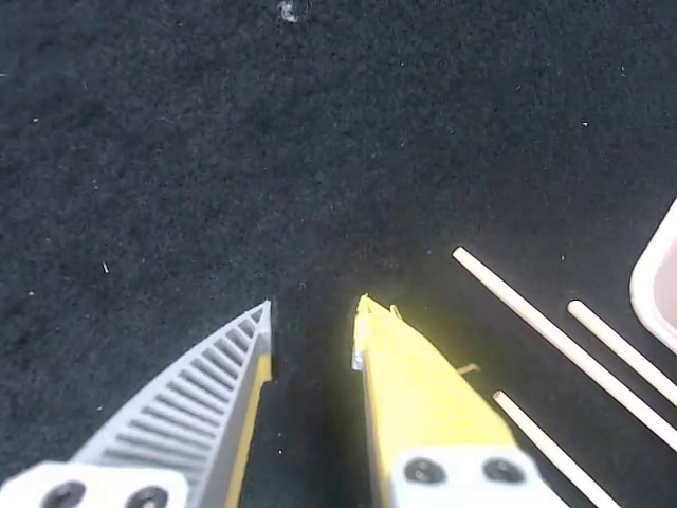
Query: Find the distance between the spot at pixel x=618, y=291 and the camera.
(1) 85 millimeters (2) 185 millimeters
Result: (2) 185 millimeters
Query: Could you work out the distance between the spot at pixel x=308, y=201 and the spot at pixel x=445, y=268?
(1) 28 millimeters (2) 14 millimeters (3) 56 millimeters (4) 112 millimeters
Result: (3) 56 millimeters
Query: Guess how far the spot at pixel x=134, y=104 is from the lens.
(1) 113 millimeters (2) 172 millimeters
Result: (2) 172 millimeters
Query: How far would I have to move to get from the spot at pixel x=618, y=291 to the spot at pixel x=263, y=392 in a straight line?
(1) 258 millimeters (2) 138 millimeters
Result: (2) 138 millimeters
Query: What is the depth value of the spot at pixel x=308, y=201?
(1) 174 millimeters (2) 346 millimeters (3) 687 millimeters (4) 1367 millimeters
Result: (1) 174 millimeters
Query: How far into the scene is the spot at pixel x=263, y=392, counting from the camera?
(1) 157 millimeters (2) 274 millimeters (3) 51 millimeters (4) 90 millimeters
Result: (1) 157 millimeters
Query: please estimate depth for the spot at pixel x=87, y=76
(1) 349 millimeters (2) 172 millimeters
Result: (2) 172 millimeters
